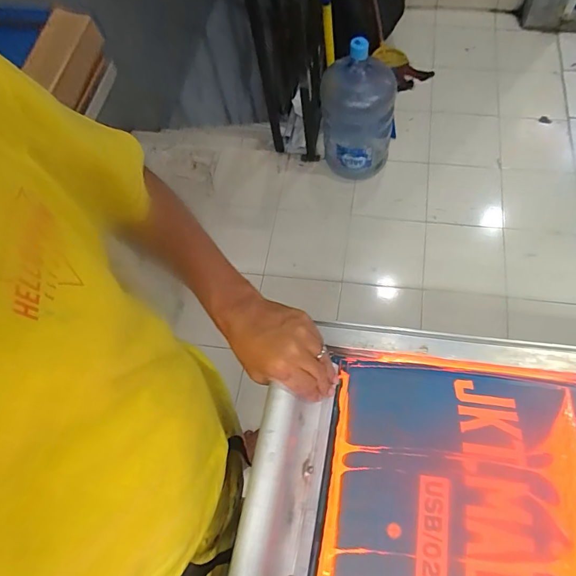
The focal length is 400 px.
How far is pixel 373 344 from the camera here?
487mm

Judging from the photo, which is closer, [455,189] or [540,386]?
[540,386]

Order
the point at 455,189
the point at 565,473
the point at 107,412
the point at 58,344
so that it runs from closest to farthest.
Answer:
1. the point at 58,344
2. the point at 107,412
3. the point at 565,473
4. the point at 455,189

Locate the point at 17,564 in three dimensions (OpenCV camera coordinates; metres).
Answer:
(-0.134, 0.140, 0.210)

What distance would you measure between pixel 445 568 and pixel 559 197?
5.018 ft

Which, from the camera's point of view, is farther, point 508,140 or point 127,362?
point 508,140

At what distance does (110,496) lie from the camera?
0.270 m

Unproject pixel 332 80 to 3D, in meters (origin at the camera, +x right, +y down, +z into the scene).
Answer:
(0.163, -0.692, 1.399)

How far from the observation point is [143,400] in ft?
1.020

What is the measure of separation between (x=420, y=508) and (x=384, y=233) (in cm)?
121.9

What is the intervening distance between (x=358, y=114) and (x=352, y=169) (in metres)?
0.213

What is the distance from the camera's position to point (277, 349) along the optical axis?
1.253 feet

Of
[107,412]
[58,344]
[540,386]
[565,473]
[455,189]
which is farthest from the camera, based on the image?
[455,189]

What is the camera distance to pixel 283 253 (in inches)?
61.48

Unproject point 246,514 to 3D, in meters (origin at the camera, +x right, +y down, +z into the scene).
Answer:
(-0.035, 0.202, 0.347)

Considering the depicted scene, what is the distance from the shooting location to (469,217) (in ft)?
4.803

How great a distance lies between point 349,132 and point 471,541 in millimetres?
1452

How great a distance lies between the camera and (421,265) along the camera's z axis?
1.432 metres

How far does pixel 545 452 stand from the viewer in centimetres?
41.9

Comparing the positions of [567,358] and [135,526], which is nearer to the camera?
[135,526]

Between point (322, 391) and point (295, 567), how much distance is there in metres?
0.172

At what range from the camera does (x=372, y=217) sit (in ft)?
5.132

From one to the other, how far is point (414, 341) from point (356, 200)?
1204 millimetres
